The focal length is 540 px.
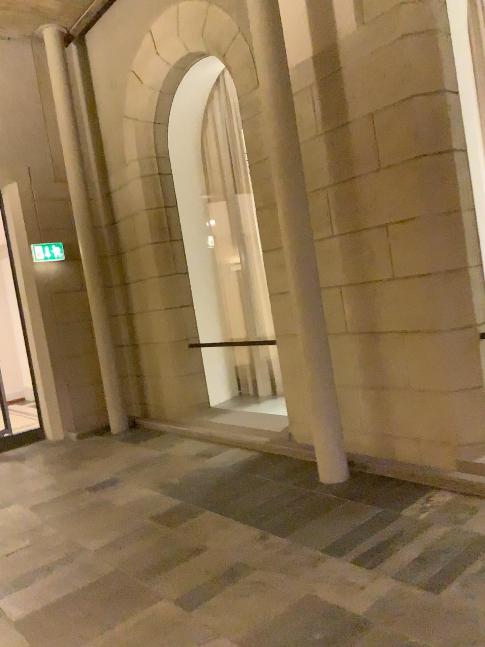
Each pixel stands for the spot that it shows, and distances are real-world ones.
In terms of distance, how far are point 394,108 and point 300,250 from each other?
1.14 meters

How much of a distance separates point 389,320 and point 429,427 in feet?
2.64

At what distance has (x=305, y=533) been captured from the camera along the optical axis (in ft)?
10.2

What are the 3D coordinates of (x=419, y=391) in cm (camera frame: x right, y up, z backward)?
(127, -54, -385)

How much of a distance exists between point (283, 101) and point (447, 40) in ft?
3.68

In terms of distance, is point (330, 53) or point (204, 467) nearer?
point (330, 53)

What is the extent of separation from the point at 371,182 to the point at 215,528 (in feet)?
8.51

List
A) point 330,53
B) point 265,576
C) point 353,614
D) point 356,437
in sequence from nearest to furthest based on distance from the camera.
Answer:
1. point 353,614
2. point 265,576
3. point 330,53
4. point 356,437

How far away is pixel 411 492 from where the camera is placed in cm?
345

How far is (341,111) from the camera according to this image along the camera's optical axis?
3.98 meters

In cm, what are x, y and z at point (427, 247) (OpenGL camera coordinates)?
(126, 47, -365)

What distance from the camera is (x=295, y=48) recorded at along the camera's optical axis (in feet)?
13.6

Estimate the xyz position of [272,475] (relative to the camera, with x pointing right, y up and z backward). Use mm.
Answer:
(242, -1219, -4137)

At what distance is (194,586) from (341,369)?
85.2 inches

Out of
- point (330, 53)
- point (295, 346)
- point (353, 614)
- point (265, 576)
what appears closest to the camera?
point (353, 614)

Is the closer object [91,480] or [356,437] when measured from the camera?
[356,437]

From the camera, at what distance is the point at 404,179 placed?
3.68m

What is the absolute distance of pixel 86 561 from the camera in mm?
3203

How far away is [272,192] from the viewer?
4.50 metres

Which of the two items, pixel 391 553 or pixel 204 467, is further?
pixel 204 467

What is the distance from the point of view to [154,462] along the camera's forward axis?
4.89 meters

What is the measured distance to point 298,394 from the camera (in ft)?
15.6

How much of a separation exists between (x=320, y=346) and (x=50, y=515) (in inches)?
93.4
